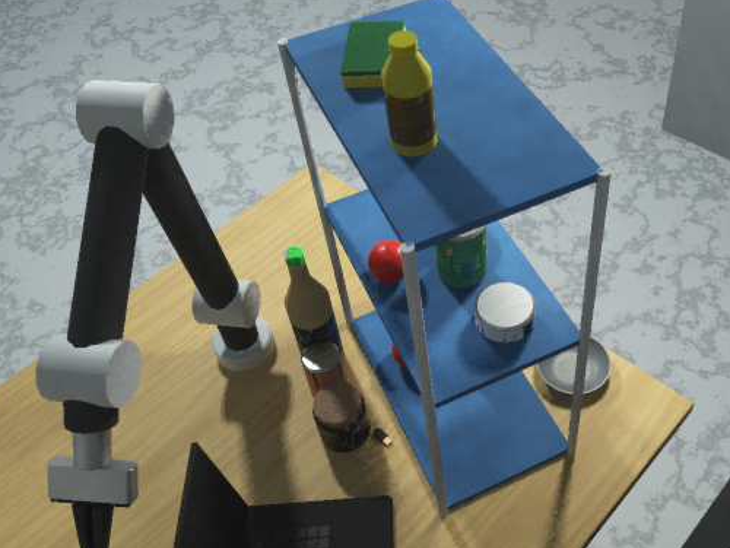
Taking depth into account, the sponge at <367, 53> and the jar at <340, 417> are 0.6 m apart.
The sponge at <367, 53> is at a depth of 1.0 m.
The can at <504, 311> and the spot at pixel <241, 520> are 0.6 m apart.
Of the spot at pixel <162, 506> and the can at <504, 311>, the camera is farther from the spot at pixel <162, 506>.
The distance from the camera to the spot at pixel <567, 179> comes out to 0.9 m.
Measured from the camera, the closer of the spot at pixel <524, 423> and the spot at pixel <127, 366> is the spot at pixel <127, 366>.
